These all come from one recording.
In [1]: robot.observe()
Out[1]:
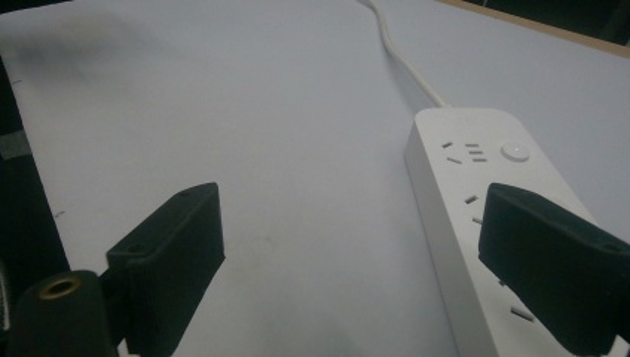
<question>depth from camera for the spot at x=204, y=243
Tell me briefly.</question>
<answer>Roughly 8.0 cm.</answer>
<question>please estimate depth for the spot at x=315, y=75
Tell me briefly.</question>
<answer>30.2 cm from the camera.</answer>
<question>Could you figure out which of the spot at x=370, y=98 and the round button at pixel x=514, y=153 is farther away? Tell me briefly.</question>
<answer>The farther one is the spot at x=370, y=98.</answer>
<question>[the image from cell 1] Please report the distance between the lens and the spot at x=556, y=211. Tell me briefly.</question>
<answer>7.5 cm, roughly.</answer>
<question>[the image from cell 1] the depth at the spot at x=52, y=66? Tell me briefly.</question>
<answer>Close to 30.8 cm.</answer>
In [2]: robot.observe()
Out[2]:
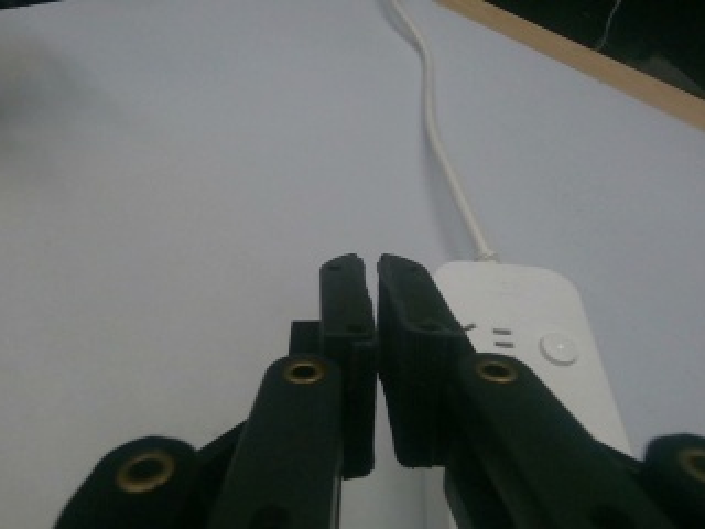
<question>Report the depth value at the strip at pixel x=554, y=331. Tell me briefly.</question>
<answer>The depth is 20.5 cm.</answer>
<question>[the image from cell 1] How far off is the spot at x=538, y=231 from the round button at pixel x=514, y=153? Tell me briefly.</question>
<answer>It's about 11.9 cm.</answer>
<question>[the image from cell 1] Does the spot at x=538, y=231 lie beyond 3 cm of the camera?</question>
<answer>yes</answer>
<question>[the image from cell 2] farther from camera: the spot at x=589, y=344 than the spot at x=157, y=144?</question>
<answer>no</answer>
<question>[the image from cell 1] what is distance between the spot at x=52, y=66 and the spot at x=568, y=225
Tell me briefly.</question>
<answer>Straight line: 40.6 cm.</answer>
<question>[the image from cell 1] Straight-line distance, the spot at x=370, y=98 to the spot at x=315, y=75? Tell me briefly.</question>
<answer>roughly 6.2 cm</answer>
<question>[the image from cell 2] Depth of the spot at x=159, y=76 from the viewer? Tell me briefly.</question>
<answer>Approximately 37.8 cm.</answer>
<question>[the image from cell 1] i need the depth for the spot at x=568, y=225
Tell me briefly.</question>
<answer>It's roughly 6.9 cm from the lens.</answer>
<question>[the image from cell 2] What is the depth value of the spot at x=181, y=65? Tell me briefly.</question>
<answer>39.2 cm, roughly.</answer>
